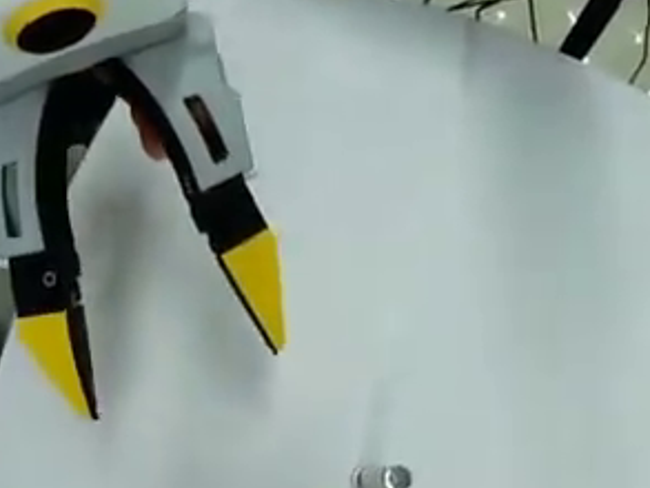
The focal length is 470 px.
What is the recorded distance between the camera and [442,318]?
25.7 cm

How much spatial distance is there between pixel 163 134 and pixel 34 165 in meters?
0.047

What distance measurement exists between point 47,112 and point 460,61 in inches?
13.36

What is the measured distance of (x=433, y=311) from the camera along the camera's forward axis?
0.259m

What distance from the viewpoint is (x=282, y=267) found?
0.855 ft

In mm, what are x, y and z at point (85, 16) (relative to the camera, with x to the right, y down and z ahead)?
(-59, -60, 98)

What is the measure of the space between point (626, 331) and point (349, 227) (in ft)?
0.664

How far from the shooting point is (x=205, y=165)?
157 mm

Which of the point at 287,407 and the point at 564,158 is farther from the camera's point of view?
the point at 564,158

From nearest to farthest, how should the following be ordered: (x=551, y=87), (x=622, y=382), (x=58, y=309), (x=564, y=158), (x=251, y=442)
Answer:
1. (x=58, y=309)
2. (x=251, y=442)
3. (x=622, y=382)
4. (x=564, y=158)
5. (x=551, y=87)

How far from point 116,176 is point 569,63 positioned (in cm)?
42.8

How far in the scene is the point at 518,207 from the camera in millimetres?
307

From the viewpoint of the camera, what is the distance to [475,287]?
270 millimetres

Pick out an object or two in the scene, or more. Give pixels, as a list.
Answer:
- bare pin (382, 478)

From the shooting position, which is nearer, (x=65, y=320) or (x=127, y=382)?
(x=65, y=320)

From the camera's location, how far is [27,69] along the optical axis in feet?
0.370

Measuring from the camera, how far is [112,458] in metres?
0.198

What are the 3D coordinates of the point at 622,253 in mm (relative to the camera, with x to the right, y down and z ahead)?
(221, -2, 304)
